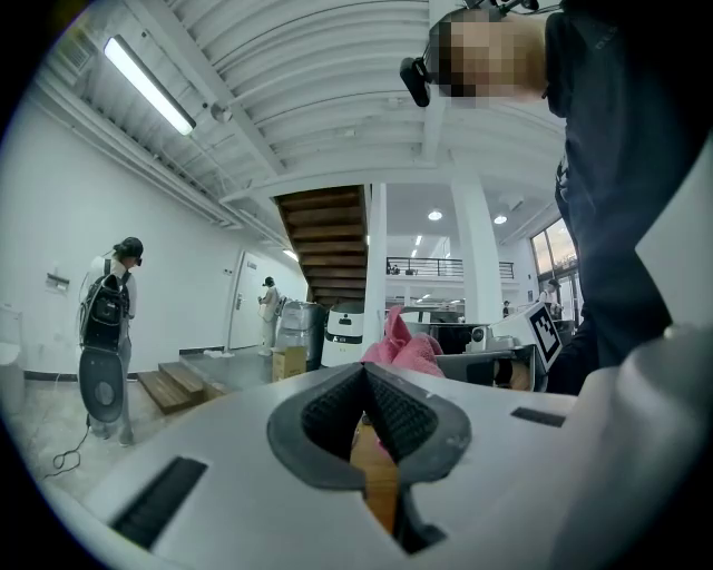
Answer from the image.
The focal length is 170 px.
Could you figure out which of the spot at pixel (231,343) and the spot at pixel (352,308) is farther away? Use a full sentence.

Of the pair the spot at pixel (231,343) and the spot at pixel (352,308), the one farther out is the spot at pixel (231,343).

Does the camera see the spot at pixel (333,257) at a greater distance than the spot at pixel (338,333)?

Yep

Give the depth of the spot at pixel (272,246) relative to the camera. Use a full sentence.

In this image, the depth of the spot at pixel (272,246) is roughly 377 cm.

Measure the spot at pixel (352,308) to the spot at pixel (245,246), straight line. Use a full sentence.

Taking depth into account, the spot at pixel (352,308) and the spot at pixel (245,246) are 277 cm apart.

